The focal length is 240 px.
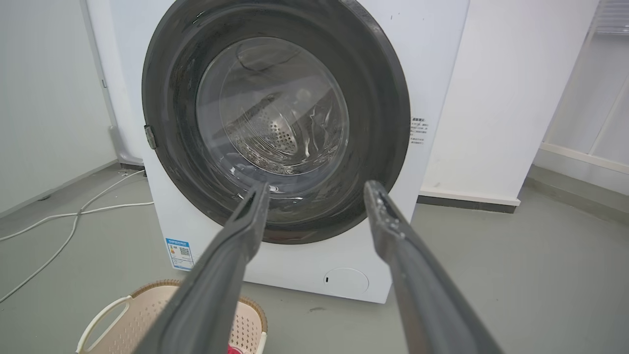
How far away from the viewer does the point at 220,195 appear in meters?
0.53

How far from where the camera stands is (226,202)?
52.6cm

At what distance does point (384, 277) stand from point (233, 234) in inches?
23.89

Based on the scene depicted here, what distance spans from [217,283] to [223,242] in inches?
0.58

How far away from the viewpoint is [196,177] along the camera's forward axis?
51.4cm

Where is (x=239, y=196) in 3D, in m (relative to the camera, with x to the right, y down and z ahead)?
(-0.158, 0.049, 0.526)

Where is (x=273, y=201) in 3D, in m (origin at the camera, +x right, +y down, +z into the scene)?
(-0.083, 0.059, 0.514)

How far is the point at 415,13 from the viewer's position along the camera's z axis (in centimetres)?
35.4

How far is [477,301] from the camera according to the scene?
0.69m

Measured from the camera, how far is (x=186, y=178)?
0.51 metres

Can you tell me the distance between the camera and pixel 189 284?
0.216 feet

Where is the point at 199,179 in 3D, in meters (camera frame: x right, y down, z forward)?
(-0.242, 0.011, 0.516)

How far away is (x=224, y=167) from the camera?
0.52 metres

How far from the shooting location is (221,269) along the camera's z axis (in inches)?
2.85
